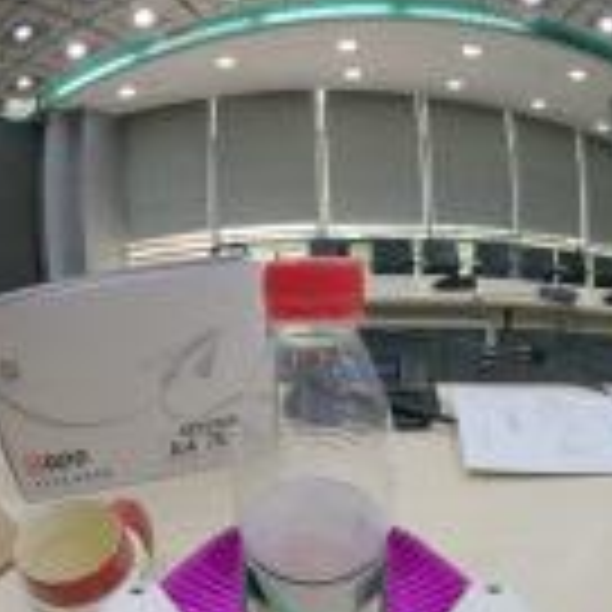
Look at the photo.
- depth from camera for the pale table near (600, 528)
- 23.3 centimetres
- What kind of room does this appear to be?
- It appears to be a conference or meeting room.
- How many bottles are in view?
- There is one bottle in view.
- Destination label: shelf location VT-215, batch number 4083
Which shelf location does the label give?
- Shelf location VT-215
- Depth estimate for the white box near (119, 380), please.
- 34.2 centimetres
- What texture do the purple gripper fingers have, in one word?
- Ridged
